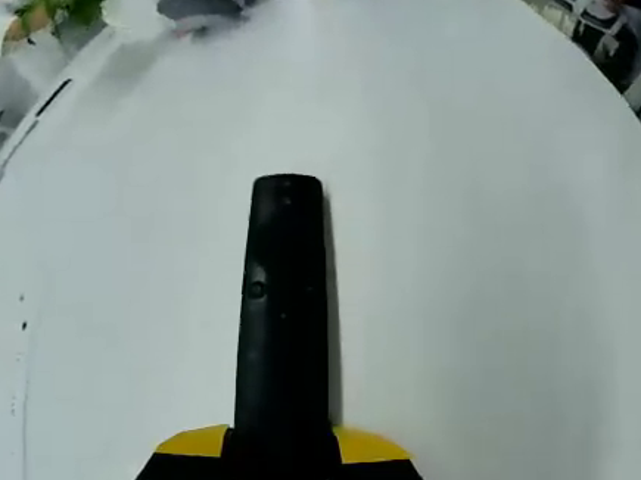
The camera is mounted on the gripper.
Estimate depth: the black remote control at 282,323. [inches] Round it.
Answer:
about 5 in
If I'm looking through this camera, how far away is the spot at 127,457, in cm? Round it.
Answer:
about 12 cm
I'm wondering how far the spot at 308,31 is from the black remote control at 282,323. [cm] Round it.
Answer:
about 31 cm
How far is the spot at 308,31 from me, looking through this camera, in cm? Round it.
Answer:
about 28 cm
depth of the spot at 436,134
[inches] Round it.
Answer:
about 7 in
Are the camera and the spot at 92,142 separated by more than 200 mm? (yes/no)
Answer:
yes
